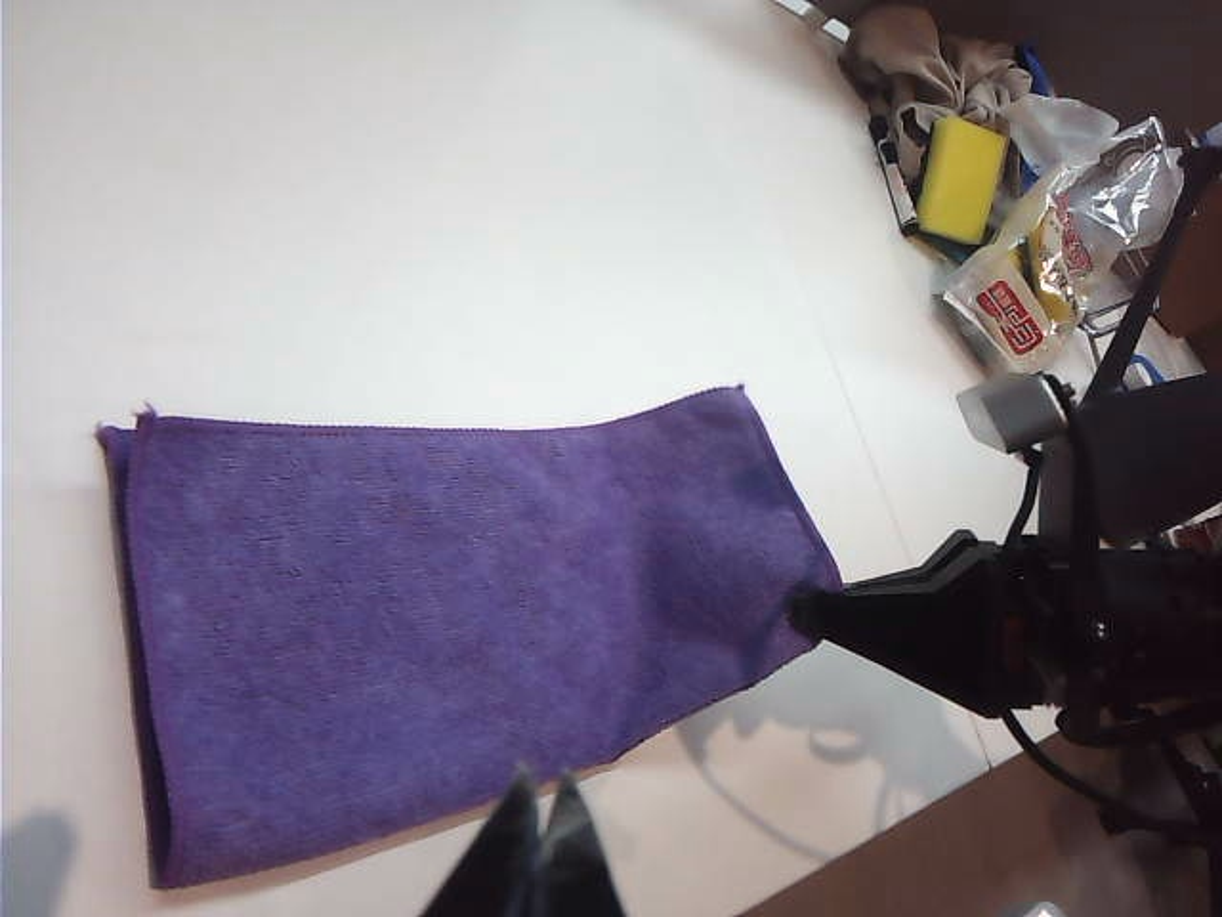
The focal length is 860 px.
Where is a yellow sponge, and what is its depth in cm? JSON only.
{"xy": [965, 153], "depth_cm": 82.0}
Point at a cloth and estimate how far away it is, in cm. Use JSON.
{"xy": [919, 75], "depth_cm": 84.9}
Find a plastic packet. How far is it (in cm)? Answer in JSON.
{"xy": [1024, 287], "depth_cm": 77.4}
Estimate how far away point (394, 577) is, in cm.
32.1
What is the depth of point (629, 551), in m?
0.41
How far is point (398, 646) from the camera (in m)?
0.31
